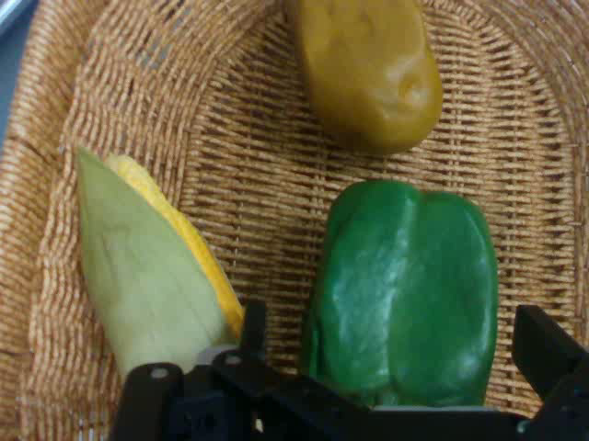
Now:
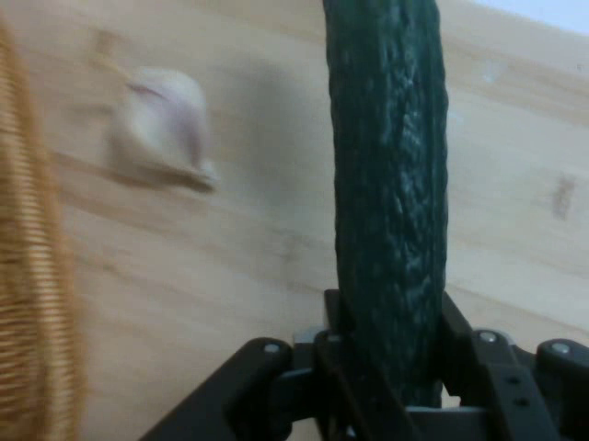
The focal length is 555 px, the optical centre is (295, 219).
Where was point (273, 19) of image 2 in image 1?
out of view
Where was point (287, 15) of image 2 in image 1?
out of view
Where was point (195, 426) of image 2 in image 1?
on the gripper
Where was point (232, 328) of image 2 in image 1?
out of view
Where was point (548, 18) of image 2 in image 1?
out of view
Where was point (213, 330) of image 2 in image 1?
out of view
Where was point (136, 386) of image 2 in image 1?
out of view
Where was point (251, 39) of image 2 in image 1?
out of view
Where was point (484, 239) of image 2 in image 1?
out of view
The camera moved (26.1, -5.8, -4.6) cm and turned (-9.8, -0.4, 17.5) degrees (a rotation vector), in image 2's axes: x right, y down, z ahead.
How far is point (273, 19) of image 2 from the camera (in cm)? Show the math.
Match in image 1: out of view, so can't triangulate
Depth by eye ~ 28.8 cm
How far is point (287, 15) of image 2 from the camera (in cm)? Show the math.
Match in image 1: out of view, so can't triangulate
Depth by eye ~ 28.8 cm
